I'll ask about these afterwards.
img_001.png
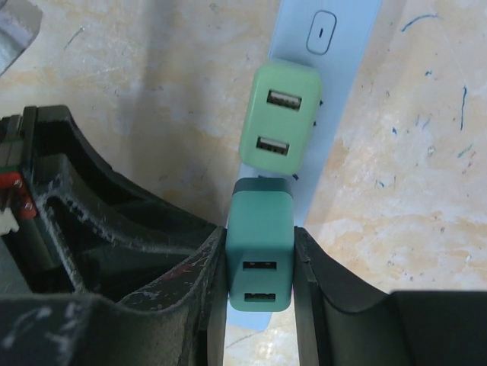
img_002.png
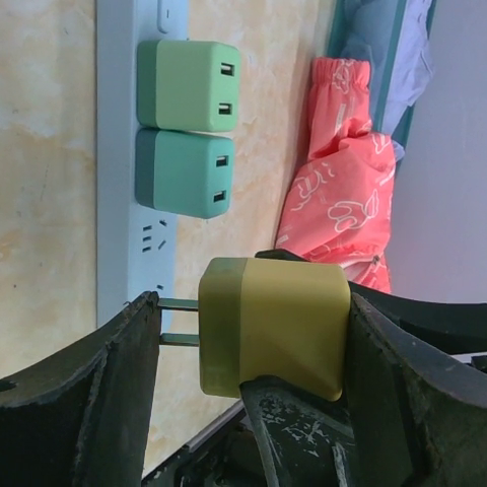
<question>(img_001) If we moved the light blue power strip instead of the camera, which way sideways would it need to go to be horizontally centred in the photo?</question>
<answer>left</answer>
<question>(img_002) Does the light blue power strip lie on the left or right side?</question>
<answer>left</answer>
